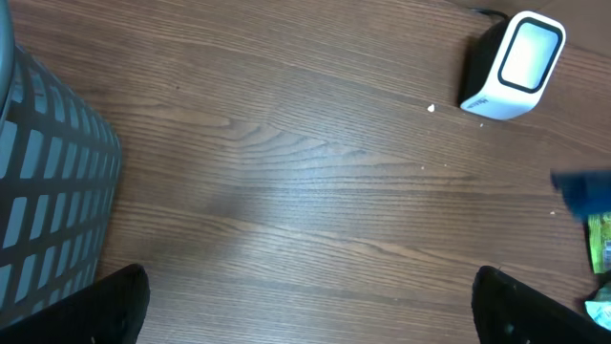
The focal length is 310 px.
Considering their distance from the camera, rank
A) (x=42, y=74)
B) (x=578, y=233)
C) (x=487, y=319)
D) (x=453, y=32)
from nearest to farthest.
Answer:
(x=487, y=319) → (x=42, y=74) → (x=453, y=32) → (x=578, y=233)

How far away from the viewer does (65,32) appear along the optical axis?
36.0 centimetres

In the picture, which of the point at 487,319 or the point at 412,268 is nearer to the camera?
the point at 487,319

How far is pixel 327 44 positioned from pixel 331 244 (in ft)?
0.896

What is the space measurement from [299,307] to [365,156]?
220mm

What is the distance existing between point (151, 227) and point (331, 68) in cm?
31.0

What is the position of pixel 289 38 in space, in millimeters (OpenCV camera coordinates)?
(-24, -181, 416)

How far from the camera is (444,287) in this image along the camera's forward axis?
44.9cm

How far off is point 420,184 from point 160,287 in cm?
36.8

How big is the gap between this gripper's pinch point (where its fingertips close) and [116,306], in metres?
0.051

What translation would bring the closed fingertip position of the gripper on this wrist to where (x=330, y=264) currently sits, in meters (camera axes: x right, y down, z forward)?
(0.032, 0.088, 0.320)

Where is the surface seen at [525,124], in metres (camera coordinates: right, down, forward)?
(0.350, -0.077, 0.492)

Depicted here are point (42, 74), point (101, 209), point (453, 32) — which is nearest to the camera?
point (42, 74)

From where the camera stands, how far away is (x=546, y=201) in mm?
494

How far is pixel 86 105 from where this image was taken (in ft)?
0.822

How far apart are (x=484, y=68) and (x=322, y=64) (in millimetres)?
222

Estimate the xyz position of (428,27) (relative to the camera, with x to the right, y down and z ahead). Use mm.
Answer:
(181, -219, 462)

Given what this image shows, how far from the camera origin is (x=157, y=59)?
0.380 m

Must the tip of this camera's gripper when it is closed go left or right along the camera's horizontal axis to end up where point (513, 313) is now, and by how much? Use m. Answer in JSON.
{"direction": "right", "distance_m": 0.050}

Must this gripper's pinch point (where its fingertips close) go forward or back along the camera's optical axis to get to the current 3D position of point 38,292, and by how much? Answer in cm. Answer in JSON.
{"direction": "forward", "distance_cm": 11.3}

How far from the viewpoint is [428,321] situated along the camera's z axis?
17.39 inches

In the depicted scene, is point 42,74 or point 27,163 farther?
point 42,74

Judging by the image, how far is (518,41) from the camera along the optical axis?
1.299ft

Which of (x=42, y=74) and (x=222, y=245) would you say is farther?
(x=222, y=245)

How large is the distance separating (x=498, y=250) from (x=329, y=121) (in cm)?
32.7

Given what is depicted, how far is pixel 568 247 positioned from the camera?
1.637 feet

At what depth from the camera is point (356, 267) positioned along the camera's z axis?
16.62 inches
